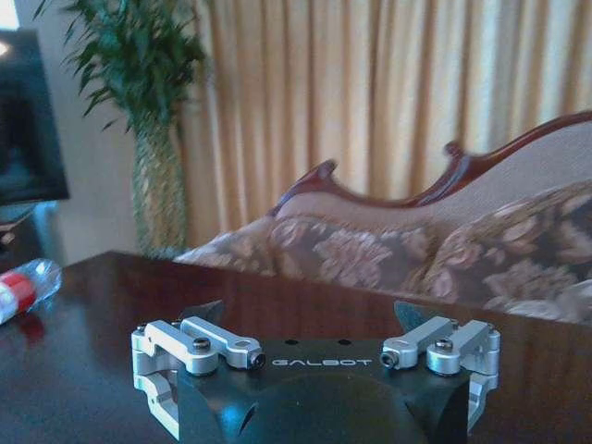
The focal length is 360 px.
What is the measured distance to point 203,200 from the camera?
2.832 meters

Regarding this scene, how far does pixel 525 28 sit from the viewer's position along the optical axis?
175.7cm

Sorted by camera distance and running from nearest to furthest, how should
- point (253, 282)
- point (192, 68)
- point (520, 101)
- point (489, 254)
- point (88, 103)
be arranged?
point (253, 282) → point (489, 254) → point (520, 101) → point (192, 68) → point (88, 103)

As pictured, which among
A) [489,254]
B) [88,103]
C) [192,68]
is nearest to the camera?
[489,254]

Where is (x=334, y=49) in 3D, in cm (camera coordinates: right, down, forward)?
(25.4, -104.5, 215.2)

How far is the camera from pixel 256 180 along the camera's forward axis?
2.595 meters

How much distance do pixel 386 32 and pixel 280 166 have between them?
103.1cm

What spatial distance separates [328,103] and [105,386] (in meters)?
2.129

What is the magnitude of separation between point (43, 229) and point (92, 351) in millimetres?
2518

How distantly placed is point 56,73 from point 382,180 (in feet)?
7.234

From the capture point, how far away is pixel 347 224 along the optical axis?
5.291ft

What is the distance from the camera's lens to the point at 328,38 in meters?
2.151

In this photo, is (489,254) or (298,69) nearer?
(489,254)

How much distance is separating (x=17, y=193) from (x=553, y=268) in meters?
2.614

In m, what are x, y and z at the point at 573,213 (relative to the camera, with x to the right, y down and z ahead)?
(0.916, -0.035, 1.164)

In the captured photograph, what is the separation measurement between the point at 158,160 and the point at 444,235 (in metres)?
1.545

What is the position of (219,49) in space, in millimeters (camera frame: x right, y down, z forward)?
(-493, -1193, 2456)

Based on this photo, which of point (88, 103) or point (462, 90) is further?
point (88, 103)

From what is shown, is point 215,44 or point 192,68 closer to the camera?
point 192,68

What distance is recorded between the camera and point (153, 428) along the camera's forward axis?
1.049ft

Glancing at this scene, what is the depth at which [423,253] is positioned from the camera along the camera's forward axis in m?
1.451

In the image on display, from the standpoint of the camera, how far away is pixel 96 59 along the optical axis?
6.247ft

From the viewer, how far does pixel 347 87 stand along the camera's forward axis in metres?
2.173
